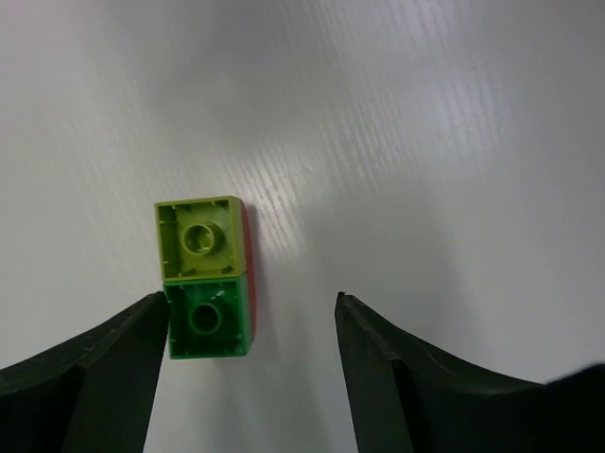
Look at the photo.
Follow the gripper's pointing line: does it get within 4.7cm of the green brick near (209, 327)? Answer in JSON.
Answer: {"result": true}
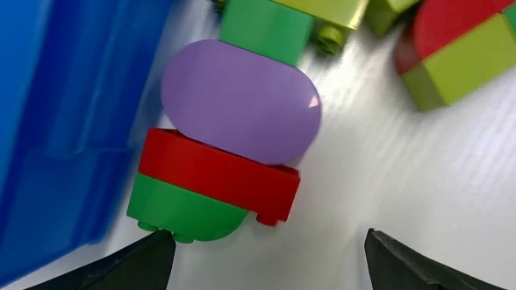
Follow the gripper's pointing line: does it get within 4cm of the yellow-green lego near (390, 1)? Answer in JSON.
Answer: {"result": false}
